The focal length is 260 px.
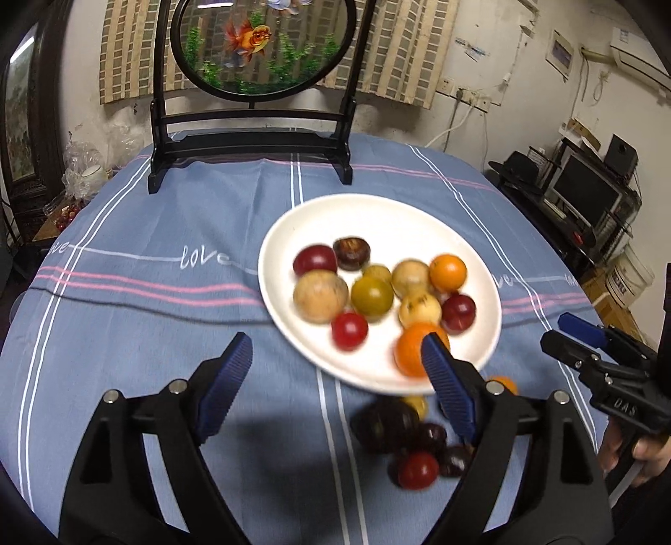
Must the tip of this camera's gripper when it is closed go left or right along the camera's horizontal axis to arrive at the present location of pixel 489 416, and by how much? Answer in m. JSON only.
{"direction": "right", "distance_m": 0.047}

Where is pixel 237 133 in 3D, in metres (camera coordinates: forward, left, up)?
(0.389, 0.172, 0.234)

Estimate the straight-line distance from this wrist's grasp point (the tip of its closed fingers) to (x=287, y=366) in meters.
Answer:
0.082

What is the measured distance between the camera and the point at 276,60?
12.29 inches

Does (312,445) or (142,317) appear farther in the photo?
(142,317)

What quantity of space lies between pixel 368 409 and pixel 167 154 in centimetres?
48.8

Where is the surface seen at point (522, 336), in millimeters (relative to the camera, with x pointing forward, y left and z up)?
(246, -229, -86)

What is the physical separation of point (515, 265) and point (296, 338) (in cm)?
35.6

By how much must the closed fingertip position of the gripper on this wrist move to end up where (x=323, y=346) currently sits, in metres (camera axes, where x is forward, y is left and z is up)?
(0.073, 0.010, -0.031)

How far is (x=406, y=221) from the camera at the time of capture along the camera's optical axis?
33.3cm

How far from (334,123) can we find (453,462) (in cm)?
115.4

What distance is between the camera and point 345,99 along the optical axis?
392 mm

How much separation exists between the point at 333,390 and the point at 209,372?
127mm

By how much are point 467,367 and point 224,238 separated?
0.269 meters

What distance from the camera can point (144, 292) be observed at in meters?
0.203

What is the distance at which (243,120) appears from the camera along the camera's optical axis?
0.894 meters

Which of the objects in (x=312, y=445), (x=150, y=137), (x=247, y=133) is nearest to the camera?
(x=312, y=445)

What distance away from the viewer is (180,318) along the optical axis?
198mm

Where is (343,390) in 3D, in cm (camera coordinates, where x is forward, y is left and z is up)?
(18.4, -0.6, -9.7)

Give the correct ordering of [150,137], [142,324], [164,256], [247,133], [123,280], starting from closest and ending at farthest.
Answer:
[142,324] → [123,280] → [164,256] → [247,133] → [150,137]

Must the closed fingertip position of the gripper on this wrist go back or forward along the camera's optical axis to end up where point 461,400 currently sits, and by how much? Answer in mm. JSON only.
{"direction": "back", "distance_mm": 60}

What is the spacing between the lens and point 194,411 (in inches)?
2.40

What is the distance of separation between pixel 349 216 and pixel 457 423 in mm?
282

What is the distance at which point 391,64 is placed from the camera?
2.319 feet

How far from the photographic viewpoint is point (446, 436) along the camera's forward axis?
5.77 inches

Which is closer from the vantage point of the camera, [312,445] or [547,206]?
[312,445]

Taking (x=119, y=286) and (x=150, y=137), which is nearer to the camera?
(x=119, y=286)
